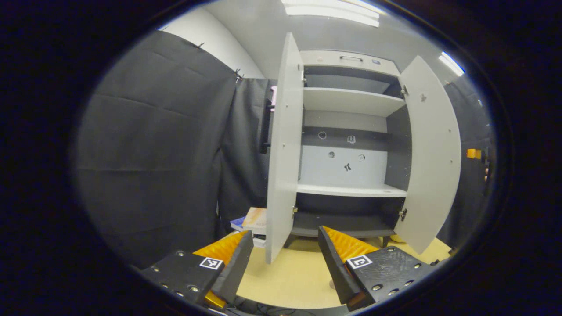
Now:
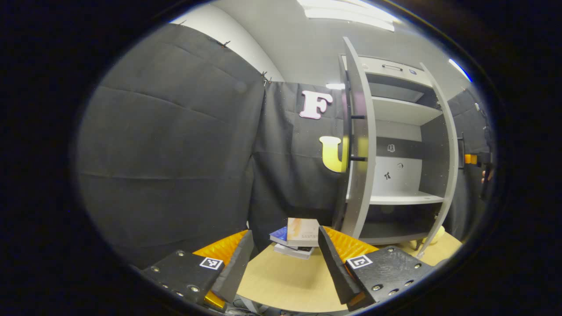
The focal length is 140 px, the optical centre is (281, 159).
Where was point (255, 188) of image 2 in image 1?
[223, 179]
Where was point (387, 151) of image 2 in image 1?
[347, 142]
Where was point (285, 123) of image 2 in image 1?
[251, 117]
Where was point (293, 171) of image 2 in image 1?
[257, 163]
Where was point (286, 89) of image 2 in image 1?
[255, 85]
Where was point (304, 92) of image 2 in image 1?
[272, 87]
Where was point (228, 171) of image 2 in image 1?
[197, 163]
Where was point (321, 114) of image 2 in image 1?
hidden
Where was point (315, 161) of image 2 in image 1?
hidden
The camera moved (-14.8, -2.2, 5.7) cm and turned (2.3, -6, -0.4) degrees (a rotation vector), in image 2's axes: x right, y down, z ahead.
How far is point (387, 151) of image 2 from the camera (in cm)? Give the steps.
In image 1: (347, 142)
Lens distortion: too large to triangulate
Depth ≈ 63.0 cm
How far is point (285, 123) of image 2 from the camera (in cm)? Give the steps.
In image 1: (251, 117)
Lens distortion: too large to triangulate
Depth ≈ 96.5 cm
